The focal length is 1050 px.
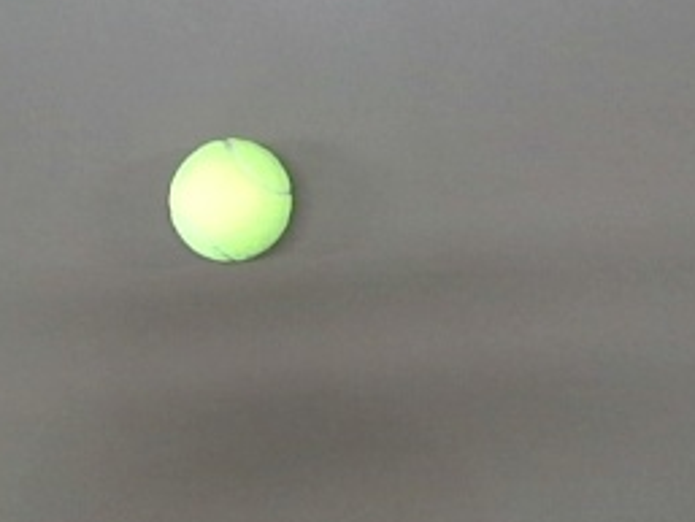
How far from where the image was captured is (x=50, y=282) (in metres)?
0.606

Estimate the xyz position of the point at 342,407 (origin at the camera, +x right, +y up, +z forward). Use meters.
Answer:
(-0.004, -0.085, 0.624)

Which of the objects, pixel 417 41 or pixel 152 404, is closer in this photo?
pixel 417 41

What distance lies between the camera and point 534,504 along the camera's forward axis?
2.090 ft

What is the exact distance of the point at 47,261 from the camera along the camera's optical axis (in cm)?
60.4

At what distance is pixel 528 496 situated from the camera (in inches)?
25.04

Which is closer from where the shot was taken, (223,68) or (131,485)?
(223,68)

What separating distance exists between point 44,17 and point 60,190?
0.321 feet

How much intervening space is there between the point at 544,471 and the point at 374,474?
10.1 cm

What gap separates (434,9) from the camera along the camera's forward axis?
57.2cm

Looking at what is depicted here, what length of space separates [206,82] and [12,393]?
0.714 ft

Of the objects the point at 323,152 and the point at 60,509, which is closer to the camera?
the point at 323,152

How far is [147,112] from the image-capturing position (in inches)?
23.00

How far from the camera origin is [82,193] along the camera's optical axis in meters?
0.595

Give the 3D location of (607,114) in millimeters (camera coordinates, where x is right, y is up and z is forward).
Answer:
(145, 82, 585)

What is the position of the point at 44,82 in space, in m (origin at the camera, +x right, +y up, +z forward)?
(-0.171, 0.101, 0.580)

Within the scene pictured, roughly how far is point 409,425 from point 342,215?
0.132 meters

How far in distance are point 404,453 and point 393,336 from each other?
7.1 cm

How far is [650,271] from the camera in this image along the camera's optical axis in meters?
0.606

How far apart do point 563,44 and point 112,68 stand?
0.252 metres

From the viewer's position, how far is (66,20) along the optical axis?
0.572 meters
